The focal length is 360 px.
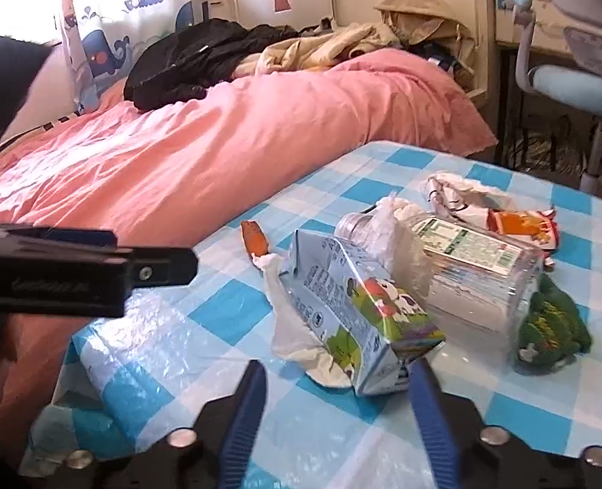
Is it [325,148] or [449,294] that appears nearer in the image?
[449,294]

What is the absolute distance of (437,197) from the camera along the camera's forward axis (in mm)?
315

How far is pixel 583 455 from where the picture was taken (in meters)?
0.05

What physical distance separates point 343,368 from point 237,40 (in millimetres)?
1099

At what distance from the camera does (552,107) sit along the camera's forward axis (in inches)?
50.48

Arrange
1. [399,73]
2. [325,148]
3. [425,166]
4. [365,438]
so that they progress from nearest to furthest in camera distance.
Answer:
[365,438] → [425,166] → [325,148] → [399,73]

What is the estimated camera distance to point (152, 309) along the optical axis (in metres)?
0.28

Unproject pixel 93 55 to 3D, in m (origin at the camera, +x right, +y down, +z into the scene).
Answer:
(-0.838, -0.764, 1.111)

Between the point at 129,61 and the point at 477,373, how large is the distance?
1.64m

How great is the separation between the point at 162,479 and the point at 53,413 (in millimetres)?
308

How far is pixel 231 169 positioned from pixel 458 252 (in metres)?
0.29

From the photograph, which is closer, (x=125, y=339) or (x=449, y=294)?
(x=449, y=294)

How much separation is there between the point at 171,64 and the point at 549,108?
5.142 ft

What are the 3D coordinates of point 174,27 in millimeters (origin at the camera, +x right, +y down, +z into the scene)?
(-580, -970, 1316)

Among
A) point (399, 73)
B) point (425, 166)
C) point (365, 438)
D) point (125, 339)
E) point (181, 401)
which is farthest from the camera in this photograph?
point (399, 73)

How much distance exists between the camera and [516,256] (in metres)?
0.18

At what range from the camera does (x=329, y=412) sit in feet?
0.62

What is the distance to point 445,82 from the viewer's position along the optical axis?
72.0cm

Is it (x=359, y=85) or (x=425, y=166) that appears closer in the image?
(x=425, y=166)

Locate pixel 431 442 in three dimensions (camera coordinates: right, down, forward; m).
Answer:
(0.035, 0.054, 0.083)

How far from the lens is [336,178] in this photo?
0.44 m

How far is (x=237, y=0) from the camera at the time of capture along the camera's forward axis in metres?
1.54

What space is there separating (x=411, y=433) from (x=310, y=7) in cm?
160.8
